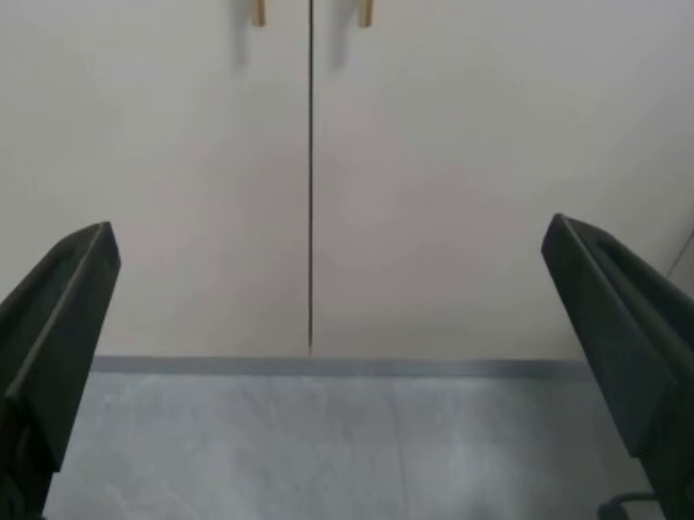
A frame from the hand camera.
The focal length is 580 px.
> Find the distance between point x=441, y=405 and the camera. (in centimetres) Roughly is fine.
90
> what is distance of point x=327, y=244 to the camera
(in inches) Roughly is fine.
26
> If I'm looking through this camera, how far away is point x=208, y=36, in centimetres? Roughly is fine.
48
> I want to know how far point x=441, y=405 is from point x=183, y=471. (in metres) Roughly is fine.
0.40
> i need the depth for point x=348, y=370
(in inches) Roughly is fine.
36
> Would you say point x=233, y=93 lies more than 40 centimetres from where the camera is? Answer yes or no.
Yes.
